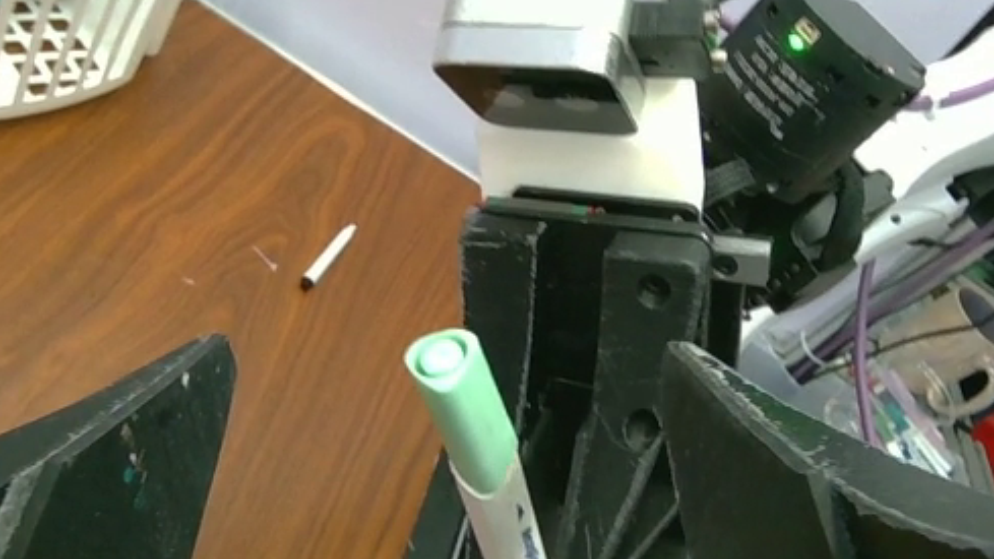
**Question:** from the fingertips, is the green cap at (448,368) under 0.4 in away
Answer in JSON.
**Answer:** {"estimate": false}

